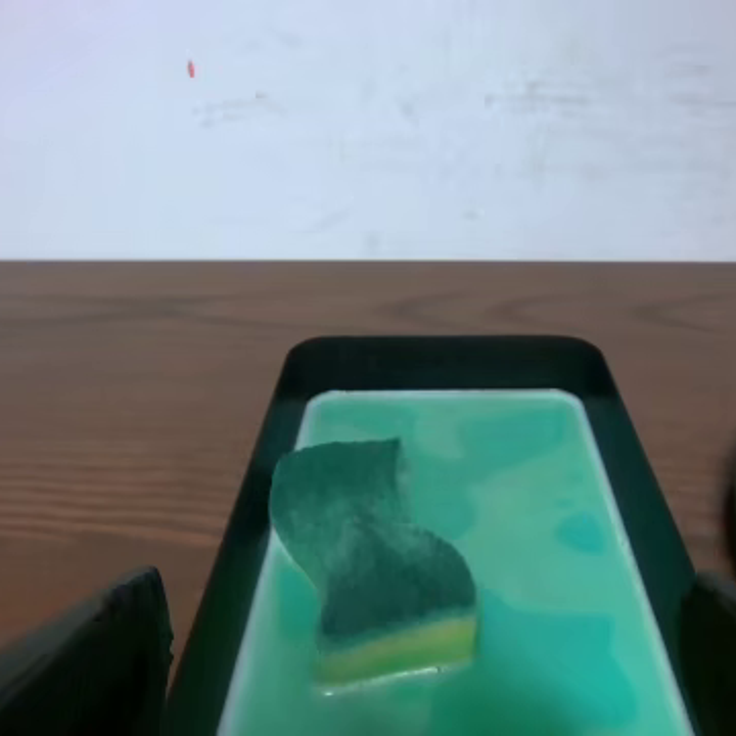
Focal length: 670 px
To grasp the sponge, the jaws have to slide left.
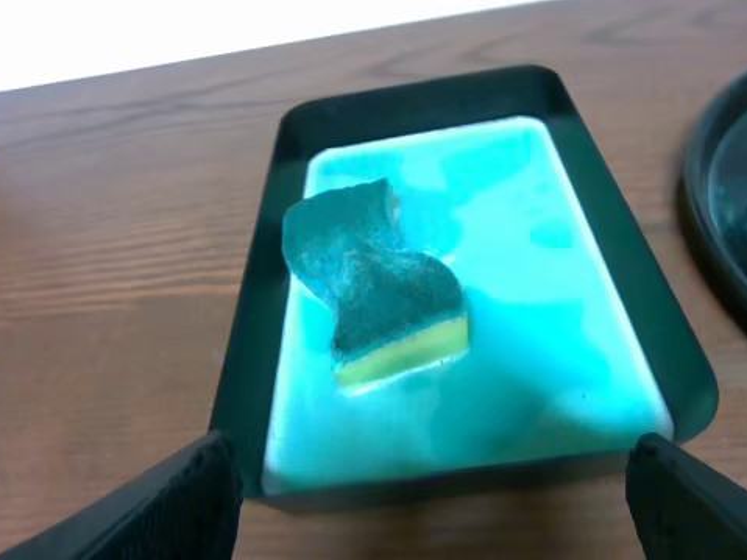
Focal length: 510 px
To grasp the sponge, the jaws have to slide left.
